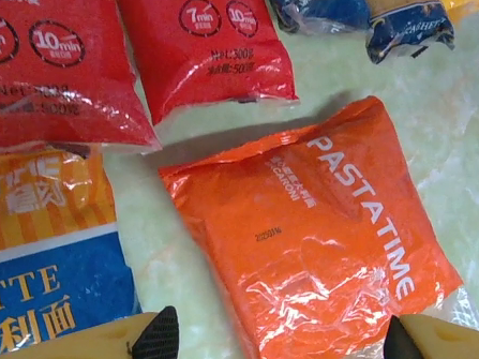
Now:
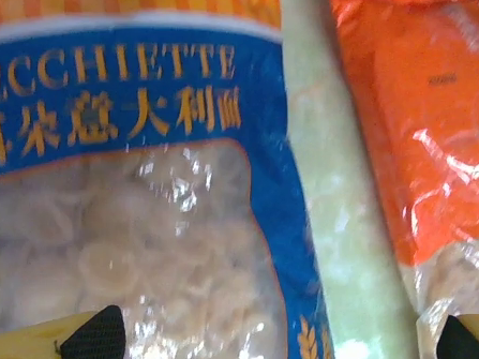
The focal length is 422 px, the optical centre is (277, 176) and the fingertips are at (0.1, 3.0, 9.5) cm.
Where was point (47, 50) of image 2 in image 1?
out of view
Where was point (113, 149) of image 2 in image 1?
out of view
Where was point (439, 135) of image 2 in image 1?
[274, 283]
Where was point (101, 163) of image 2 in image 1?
out of view
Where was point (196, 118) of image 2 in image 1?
[20, 341]
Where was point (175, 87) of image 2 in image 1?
out of view
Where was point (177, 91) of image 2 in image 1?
out of view
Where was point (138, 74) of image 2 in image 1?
out of view
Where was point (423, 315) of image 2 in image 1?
out of view
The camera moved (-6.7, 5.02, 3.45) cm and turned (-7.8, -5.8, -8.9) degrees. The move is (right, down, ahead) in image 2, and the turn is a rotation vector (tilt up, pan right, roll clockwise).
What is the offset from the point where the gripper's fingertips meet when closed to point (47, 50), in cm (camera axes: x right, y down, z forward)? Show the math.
Match in image 1: out of view, so can't triangulate
Depth by eye ≈ 13.9 cm
Right of the camera = (x - centre x) × depth / focal length = (47 - 277) × 13.9 / 422 = -7.6 cm
Down from the camera = (y - centre y) × depth / focal length = (50 - 176) × 13.9 / 422 = -4.2 cm
Offset = (right, down, depth) - fingertips = (-7.6, -4.2, 13.9) - (0.1, 3.0, 9.5) = (-7.7, -7.2, 4.4) cm
Would the fingertips close on that exact spot? no
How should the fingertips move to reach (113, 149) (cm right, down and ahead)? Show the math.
Match in image 1: out of view, so can't triangulate
Depth by eye ≈ 14.6 cm
Right of the camera = (x - centre x) × depth / focal length = (113 - 277) × 14.6 / 422 = -5.7 cm
Down from the camera = (y - centre y) × depth / focal length = (149 - 176) × 14.6 / 422 = -0.9 cm
Offset = (right, down, depth) - fingertips = (-5.7, -0.9, 14.6) - (0.1, 3.0, 9.5) = (-5.8, -3.9, 5.1) cm
Would the fingertips close on that exact spot? no
